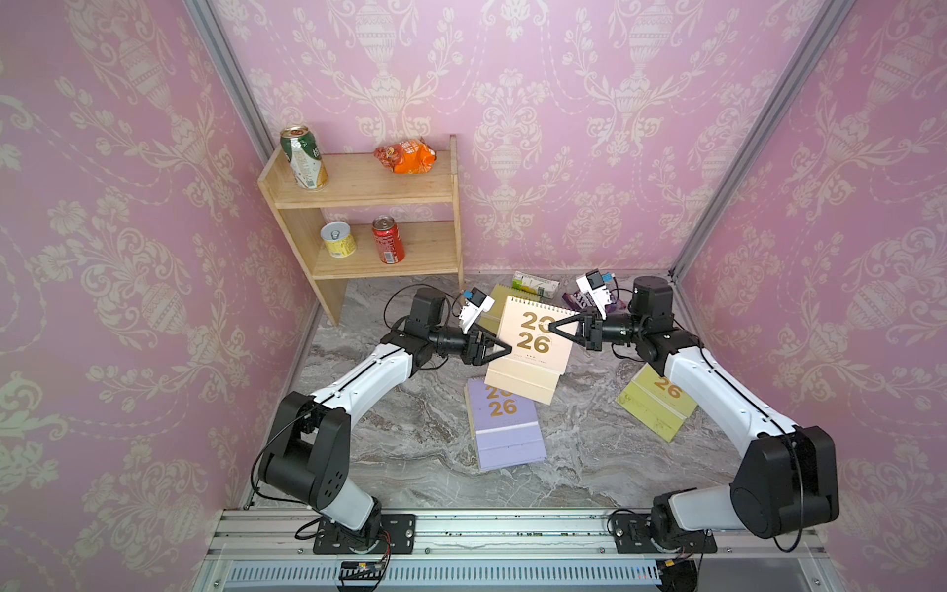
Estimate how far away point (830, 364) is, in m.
0.726
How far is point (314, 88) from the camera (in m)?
0.827
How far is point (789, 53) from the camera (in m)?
0.766
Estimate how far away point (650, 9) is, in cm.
71.2
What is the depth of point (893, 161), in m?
0.616
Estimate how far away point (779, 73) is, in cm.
79.4
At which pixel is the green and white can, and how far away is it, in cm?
(299, 145), 71.2 cm
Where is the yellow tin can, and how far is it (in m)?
(338, 237), 0.938 m
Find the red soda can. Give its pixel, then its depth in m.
(389, 238), 0.883 m
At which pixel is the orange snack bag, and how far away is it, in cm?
(416, 156), 78.2 cm
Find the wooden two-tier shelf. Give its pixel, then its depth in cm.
(353, 181), 82.1 cm
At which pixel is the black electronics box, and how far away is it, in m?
(348, 570), 0.746 m
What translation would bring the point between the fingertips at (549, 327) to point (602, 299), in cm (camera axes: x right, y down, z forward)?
9.5, -5.5, -4.1
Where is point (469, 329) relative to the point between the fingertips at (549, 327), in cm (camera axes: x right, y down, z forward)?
-16.2, 0.4, -1.0
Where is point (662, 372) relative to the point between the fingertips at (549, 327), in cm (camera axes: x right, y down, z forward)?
16.2, 6.7, -13.6
